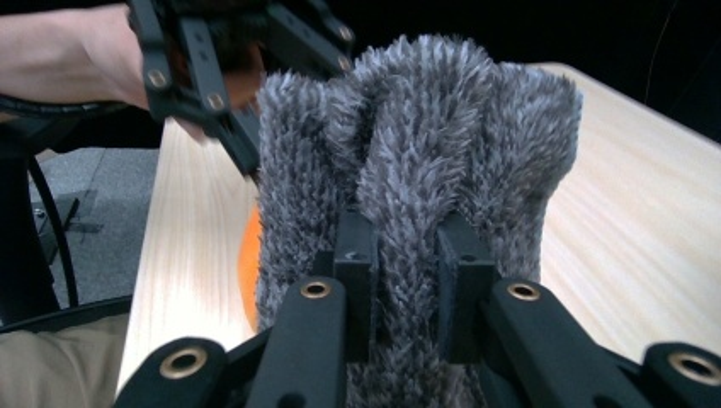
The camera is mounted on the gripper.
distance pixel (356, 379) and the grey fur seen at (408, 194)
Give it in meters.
roughly 0.048 m
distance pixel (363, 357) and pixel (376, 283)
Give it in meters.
roughly 0.016 m
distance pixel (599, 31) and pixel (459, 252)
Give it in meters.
roughly 1.421 m
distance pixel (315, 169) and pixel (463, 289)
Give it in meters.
roughly 0.044 m
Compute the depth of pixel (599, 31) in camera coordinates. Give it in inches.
Its depth is about 45.5 in.
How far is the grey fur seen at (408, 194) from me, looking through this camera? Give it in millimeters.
Close to 85 mm.
